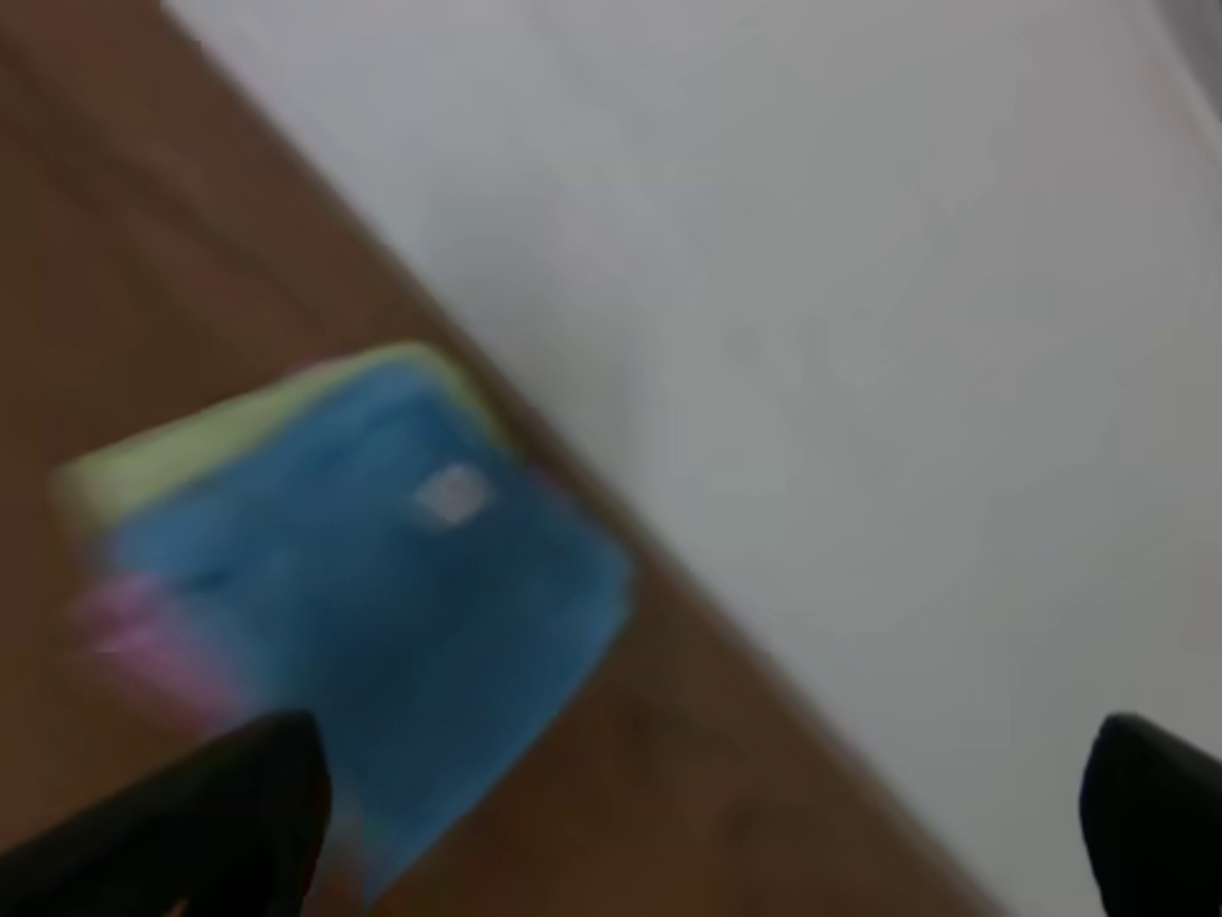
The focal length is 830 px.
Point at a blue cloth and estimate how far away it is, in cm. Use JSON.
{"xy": [416, 622], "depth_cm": 31.9}
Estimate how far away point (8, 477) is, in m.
0.319
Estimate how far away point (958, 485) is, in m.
0.474
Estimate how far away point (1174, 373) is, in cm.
39.4
